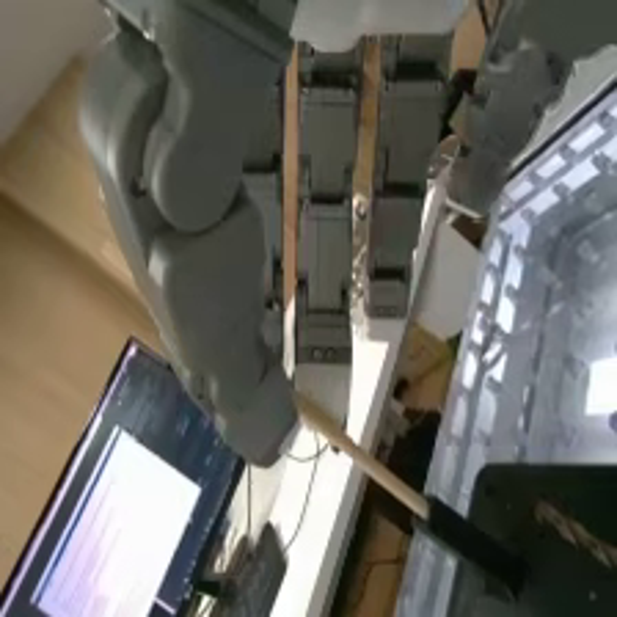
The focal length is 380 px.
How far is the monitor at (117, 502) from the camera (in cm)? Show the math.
Real size ≈ 32.3 cm
Edges: (61, 474), (208, 549)
Size in pixels = √((208 − 61)² + (549 − 474)²) = 165 px
Distance = focal length × real size / size in pixels = 380 × 32.3 / 165 = 74.4 cm
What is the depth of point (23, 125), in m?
2.294
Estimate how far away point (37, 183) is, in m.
2.265
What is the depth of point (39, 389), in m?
2.207
